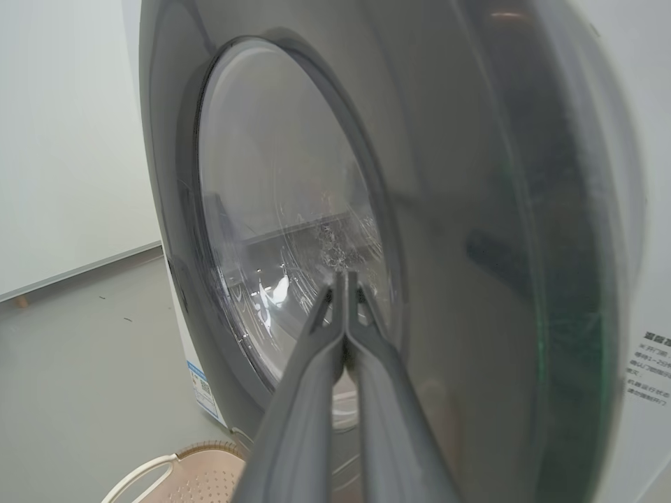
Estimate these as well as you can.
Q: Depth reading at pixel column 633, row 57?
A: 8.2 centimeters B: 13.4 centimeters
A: B
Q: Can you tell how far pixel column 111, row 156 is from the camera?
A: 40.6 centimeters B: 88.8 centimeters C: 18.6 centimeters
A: B
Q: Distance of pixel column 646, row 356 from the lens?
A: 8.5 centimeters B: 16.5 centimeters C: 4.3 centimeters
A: B
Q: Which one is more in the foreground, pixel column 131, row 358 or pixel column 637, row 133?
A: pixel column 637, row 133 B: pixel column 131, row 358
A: A
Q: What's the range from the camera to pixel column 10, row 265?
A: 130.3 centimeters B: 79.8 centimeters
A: B
